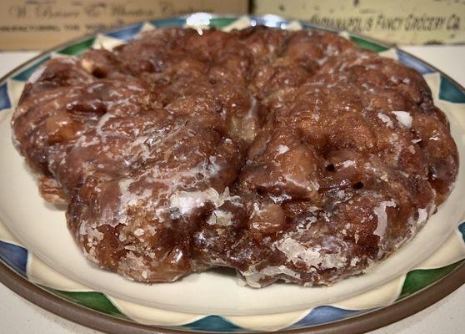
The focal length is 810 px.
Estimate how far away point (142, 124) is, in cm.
33.4
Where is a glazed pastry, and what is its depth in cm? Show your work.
Position in the image: (235, 154)
Edge pixels: (15, 144), (455, 164)
Apparent span = √((455 − 15)² + (164 − 144)²) = 440 px
Physical span ≈ 18.0 cm
Distance from the camera = focal length × physical span ÷ apparent span = 810 × 18.0 ÷ 440 = 33.1 cm
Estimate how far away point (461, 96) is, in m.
0.413
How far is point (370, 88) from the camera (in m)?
0.355
